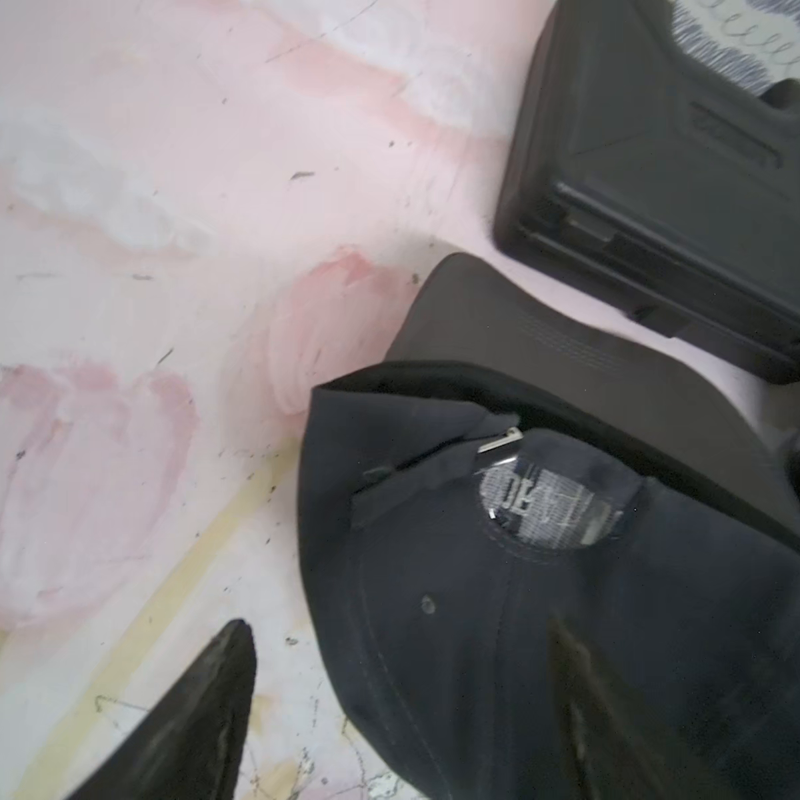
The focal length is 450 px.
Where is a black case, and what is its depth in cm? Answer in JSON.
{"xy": [683, 195], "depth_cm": 23.7}
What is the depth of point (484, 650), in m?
0.195
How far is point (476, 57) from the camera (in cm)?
31.6
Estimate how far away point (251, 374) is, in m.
0.215
